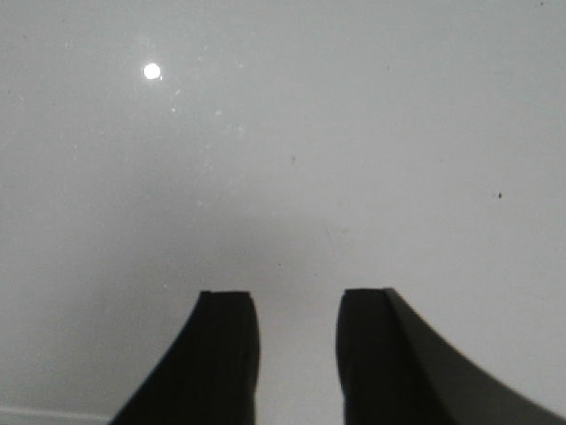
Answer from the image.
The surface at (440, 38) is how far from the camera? 369 mm
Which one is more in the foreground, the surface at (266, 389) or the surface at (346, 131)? the surface at (266, 389)
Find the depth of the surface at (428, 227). 327 mm
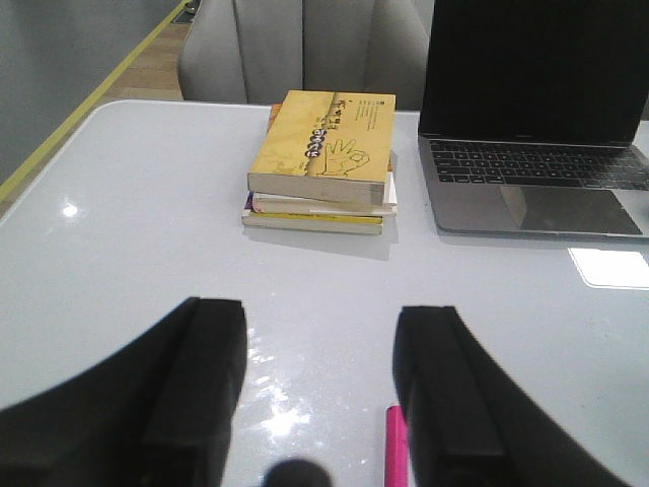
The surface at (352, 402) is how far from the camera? 387 mm
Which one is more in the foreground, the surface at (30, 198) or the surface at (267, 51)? the surface at (30, 198)
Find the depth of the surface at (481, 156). 665 mm
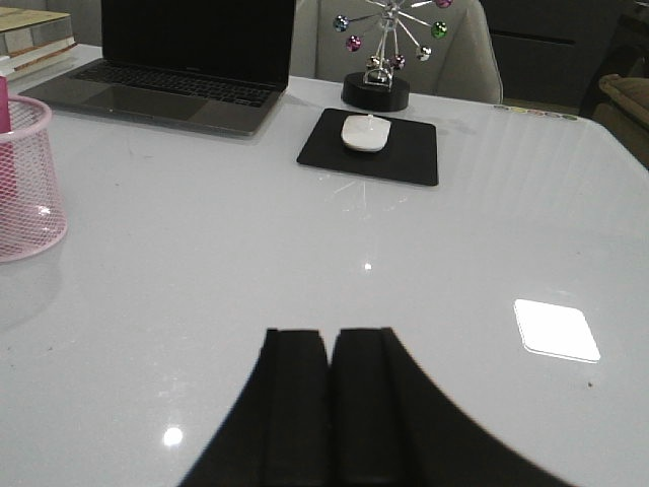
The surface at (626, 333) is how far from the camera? 386 mm
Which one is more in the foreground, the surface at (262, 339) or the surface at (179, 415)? the surface at (179, 415)
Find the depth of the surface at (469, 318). 380 mm
